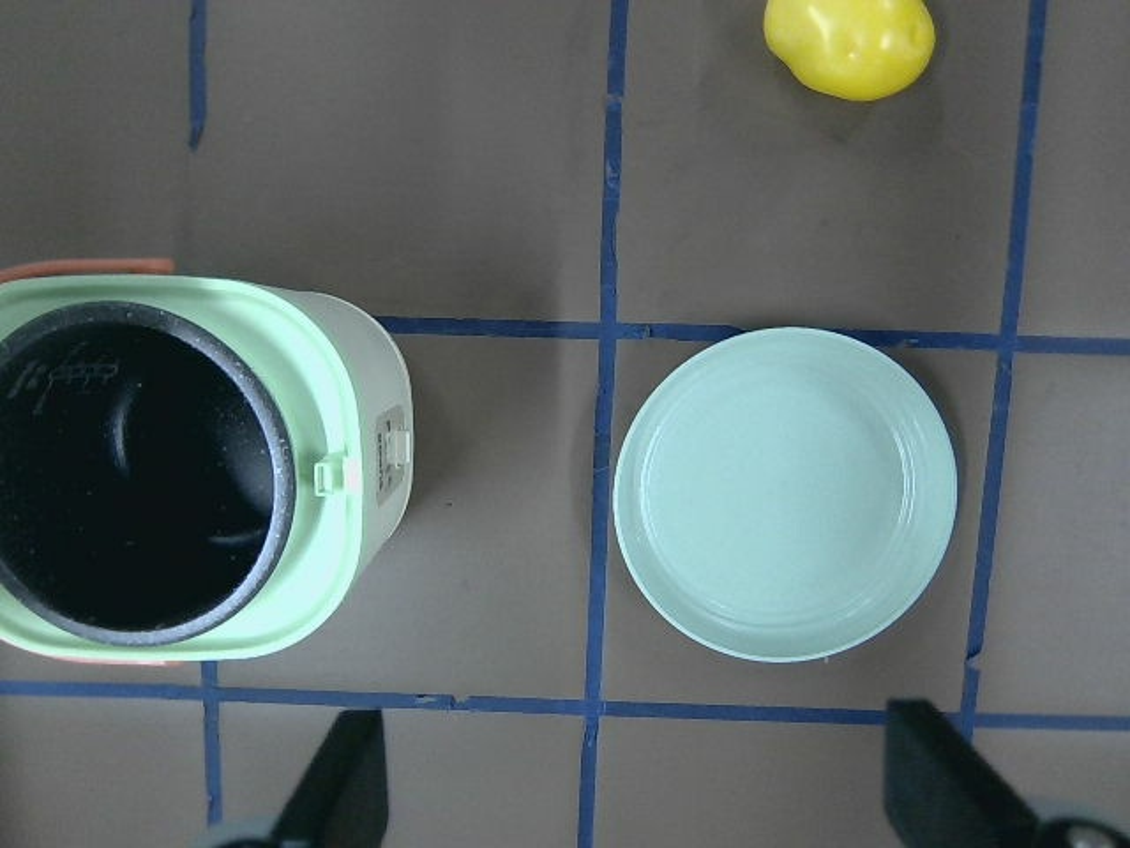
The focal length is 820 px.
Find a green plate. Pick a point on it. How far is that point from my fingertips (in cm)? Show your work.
Where the fingertips would meet: pixel (630, 726), depth ≈ 16.0 cm
Green plate: pixel (786, 490), depth ≈ 49.4 cm
Forward = object depth - fingertip depth = 49.4 - 16.0 = 33.4 cm
Right of the fingertips ≈ 11.7 cm
Down from the fingertips ≈ -1.7 cm
Straight-line distance = √(forward² + right² + down²) = √(33.4² + 11.7² + (-1.7)²) = 35.4 cm
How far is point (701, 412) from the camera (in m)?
0.486
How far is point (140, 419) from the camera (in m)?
0.433
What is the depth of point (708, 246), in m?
0.484
